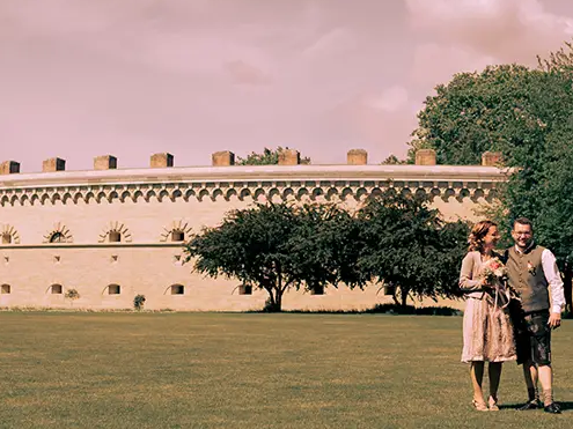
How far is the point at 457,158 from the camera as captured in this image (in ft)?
243

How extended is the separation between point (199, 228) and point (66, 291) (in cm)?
1063

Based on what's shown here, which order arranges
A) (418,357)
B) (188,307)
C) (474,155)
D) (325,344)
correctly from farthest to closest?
(474,155) > (188,307) > (325,344) > (418,357)

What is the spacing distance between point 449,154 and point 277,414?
223 ft

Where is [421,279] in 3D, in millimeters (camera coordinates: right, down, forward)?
(6660, 3189, 47901)

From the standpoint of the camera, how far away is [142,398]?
1102 cm

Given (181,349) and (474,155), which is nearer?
(181,349)

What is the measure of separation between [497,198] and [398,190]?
5.75 m

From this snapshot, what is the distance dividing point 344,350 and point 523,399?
789 cm

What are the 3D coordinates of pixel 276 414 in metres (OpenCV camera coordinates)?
(-0.10, 1.97, 9.71)

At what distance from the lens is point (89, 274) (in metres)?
64.1

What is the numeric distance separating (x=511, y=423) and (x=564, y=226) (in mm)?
30102

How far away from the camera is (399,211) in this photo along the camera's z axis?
49.8 m

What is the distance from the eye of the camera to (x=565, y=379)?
525 inches

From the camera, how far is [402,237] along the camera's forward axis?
48311 mm

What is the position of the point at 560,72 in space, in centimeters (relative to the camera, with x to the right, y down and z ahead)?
(1164, -605, 4089)

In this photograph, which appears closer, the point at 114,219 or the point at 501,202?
the point at 501,202

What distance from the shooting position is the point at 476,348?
33.2ft

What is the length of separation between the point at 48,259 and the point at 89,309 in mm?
4948

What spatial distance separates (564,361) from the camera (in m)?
16.4

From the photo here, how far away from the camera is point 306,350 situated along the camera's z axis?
748 inches

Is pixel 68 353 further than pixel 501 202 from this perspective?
No

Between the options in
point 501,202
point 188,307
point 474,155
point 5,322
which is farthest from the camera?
point 474,155
